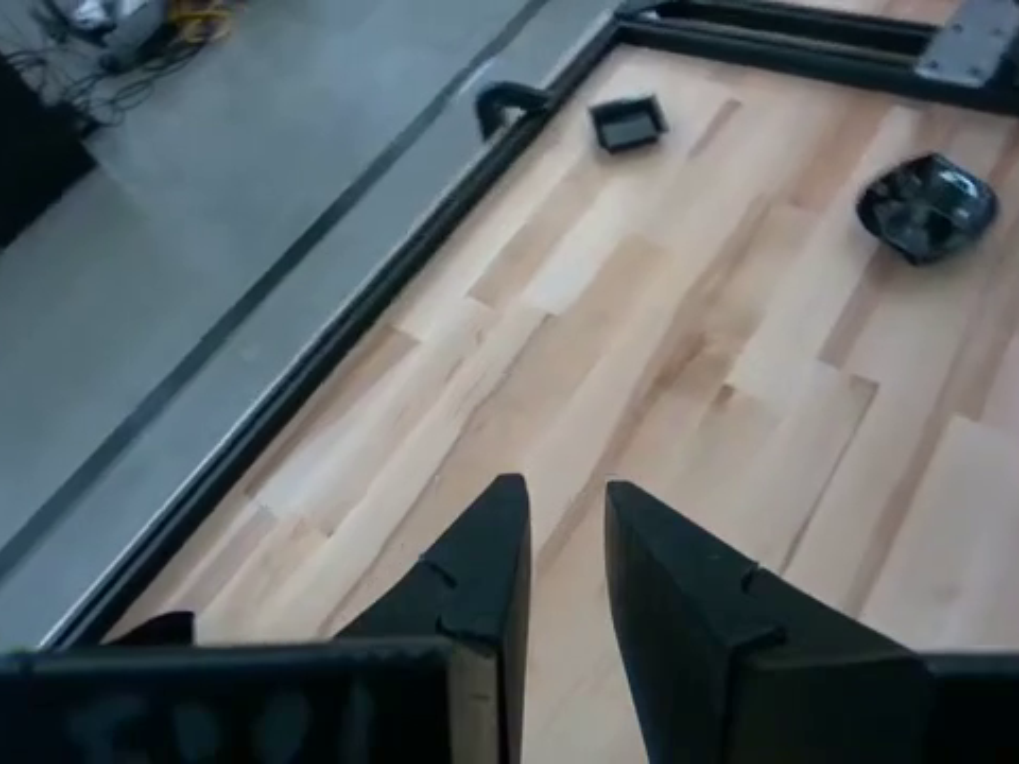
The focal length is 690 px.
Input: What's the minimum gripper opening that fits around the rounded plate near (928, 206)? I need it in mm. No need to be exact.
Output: It's about 78mm across.
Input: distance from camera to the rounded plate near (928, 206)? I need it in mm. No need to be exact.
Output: It's 482mm away.
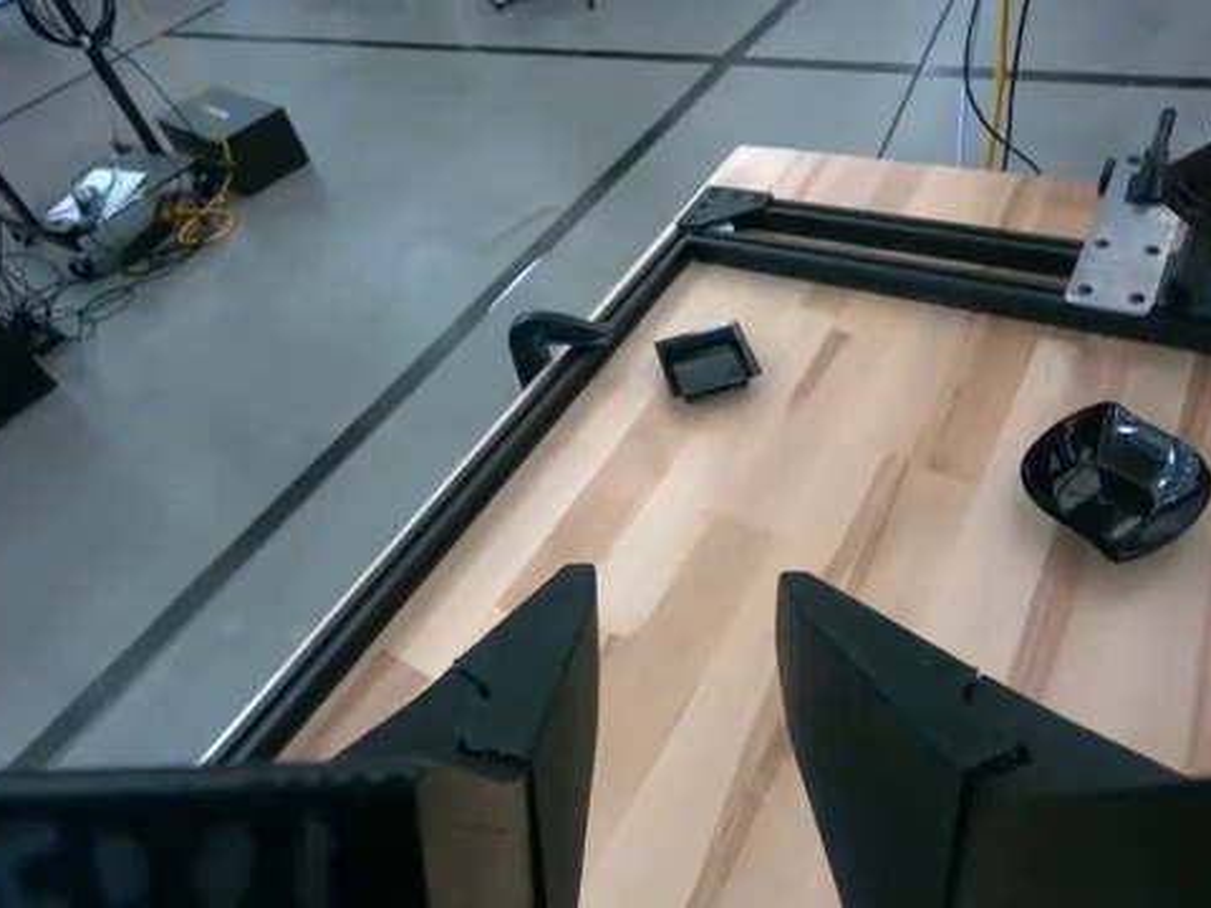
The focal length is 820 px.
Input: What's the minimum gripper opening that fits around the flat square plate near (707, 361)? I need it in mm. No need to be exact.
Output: It's about 61mm across.
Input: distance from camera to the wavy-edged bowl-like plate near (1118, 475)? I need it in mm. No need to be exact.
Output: It's 425mm away.
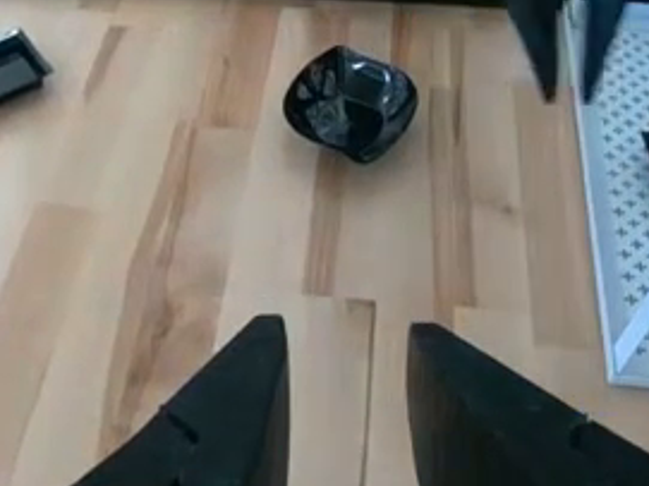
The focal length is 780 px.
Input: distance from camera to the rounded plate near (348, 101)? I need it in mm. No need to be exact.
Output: It's 515mm away.
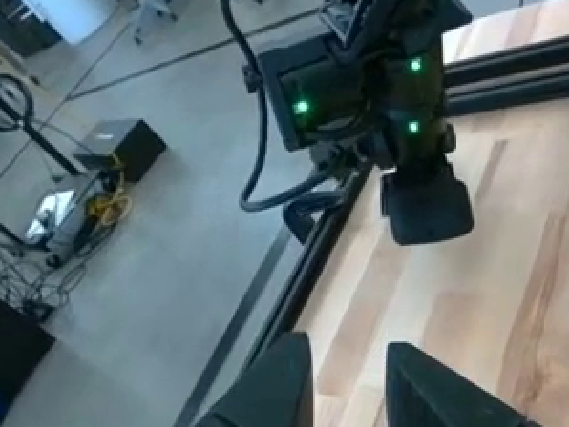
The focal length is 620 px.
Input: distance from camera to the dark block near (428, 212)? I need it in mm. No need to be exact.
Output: It's 474mm away.
